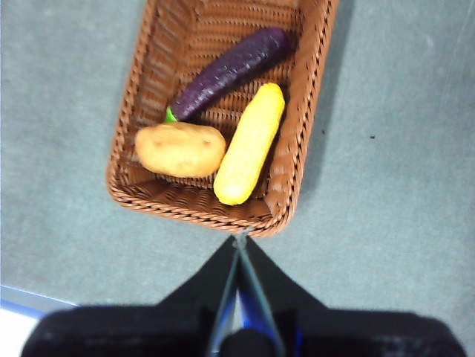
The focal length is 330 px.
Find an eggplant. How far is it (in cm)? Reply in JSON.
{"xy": [260, 51], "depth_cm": 34.6}
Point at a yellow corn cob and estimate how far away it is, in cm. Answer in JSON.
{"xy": [245, 158], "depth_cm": 33.1}
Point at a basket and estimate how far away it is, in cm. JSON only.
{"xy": [183, 33], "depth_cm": 39.4}
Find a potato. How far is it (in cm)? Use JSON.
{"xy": [177, 149], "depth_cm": 32.4}
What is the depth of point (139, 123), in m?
0.35
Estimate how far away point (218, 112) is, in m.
0.38
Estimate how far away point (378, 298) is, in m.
0.36
